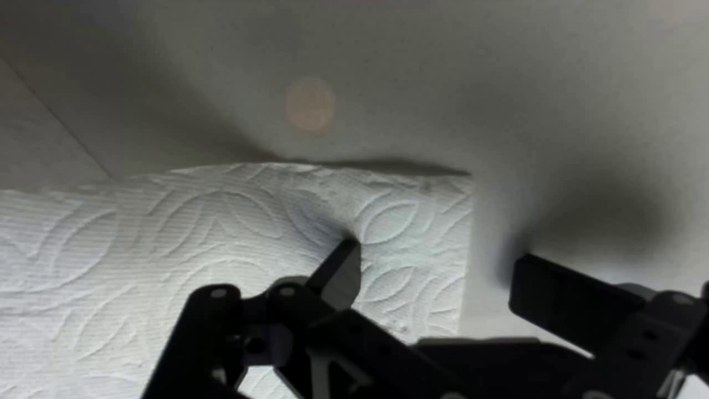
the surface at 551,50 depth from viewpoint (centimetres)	11.3
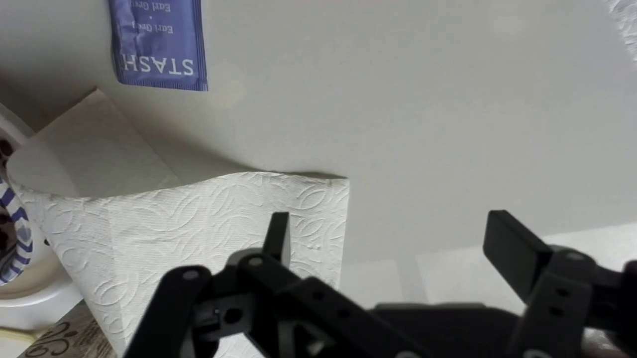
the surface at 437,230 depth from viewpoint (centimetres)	30.2
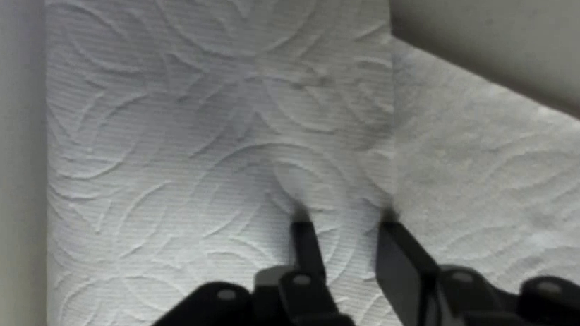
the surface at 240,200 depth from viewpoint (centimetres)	16.8
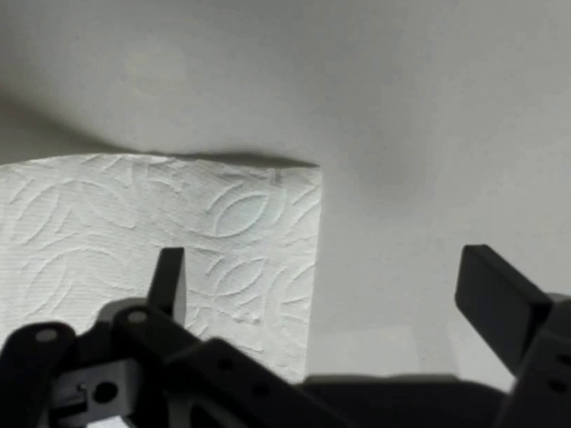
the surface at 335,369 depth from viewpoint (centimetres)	21.8
